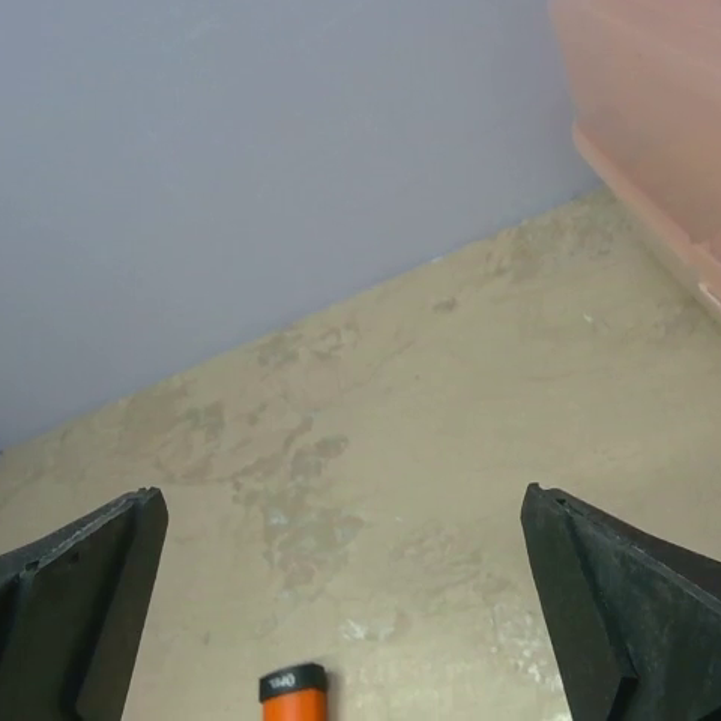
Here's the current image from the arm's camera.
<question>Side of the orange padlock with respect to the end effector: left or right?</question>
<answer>Left</answer>
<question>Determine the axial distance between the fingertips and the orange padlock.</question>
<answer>Around 4 inches</answer>
